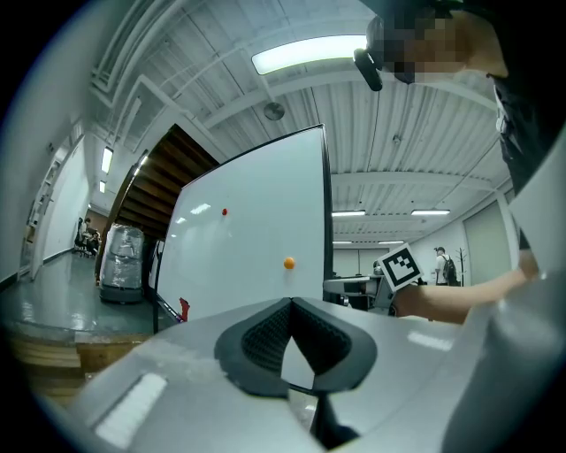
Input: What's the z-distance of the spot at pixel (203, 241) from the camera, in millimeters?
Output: 483
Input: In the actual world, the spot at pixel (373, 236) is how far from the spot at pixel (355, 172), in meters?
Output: 3.132
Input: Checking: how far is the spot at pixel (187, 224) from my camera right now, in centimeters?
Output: 60.9
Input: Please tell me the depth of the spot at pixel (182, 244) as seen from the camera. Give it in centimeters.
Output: 56.7
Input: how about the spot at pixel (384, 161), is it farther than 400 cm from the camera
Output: No
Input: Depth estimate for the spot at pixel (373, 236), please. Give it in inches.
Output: 167.4
